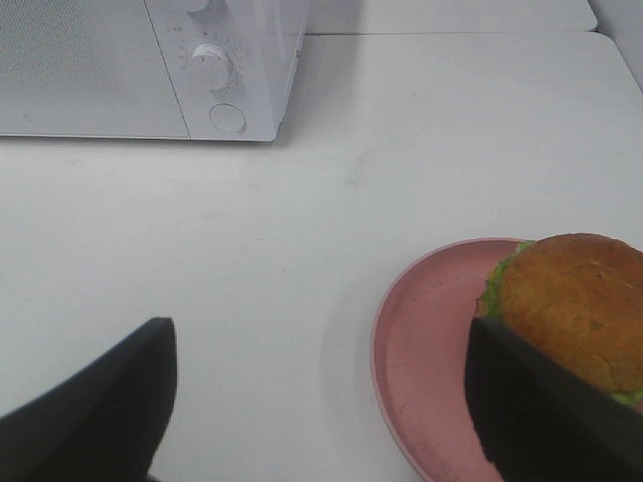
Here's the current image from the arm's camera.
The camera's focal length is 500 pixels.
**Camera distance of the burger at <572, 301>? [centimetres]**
~28.4 centimetres.

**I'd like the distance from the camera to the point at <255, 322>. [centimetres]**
~39.0 centimetres.

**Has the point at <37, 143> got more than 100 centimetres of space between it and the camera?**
No.

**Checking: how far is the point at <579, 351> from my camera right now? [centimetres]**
~27.6 centimetres.

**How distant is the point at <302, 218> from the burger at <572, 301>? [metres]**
~0.244 metres.

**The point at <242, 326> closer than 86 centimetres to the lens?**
Yes.

